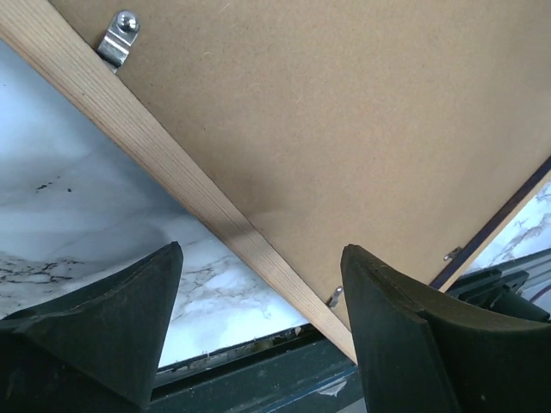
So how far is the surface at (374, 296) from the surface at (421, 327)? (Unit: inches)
1.3 inches

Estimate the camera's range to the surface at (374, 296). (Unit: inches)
4.1 inches

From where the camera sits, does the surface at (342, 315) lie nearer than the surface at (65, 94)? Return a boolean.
false

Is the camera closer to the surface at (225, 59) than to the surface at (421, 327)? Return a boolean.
false

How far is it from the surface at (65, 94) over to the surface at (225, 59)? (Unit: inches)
2.2 inches

